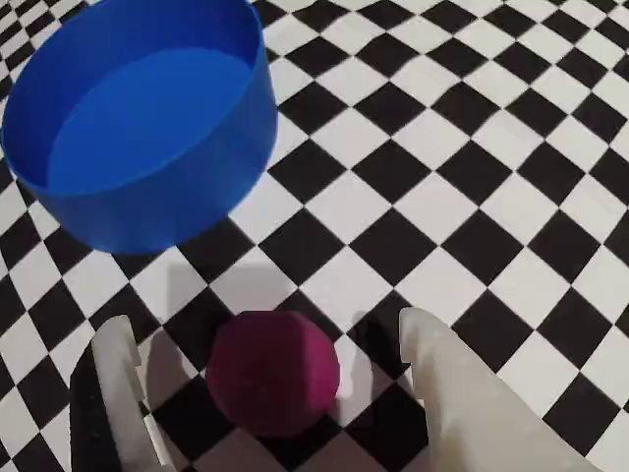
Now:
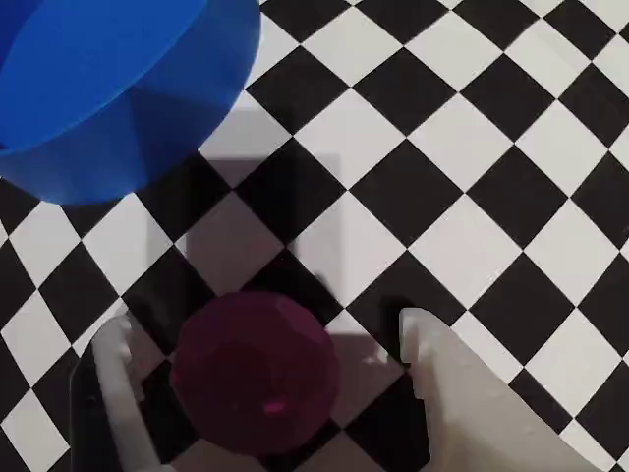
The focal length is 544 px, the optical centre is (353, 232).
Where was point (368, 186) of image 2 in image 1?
[362, 242]
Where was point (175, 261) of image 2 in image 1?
[209, 298]
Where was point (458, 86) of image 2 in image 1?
[433, 165]
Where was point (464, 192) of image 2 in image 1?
[438, 245]
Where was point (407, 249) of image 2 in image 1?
[393, 288]
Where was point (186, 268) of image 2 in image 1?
[217, 304]
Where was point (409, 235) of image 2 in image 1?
[395, 278]
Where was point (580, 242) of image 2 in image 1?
[535, 280]
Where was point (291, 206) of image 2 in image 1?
[302, 258]
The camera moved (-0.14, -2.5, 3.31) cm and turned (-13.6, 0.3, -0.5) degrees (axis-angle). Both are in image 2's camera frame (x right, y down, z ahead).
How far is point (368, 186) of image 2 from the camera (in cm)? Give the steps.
Same point in image 1: (362, 242)
Lens distortion: small
With the camera's turn undone = (362, 242) rotated by (13.6, -0.3, 0.5) degrees = (360, 111)
Parallax in y = 111 - 186 = -75 px
Pixels from centre = 111 - 232 = -121 px
Depth = (focal length * move down - pixels from centre * move ahead) / parallax = (544 * (-2.5) - (-121) * 3.31) / (-75) = (-1360 - (-400.51)) / (-75) = -959.49 / (-75) = 12.8 cm
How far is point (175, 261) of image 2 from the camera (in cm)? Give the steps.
Same point in image 1: (209, 298)
Lens distortion: too large to triangulate
Estimated depth ≈ 12.6 cm
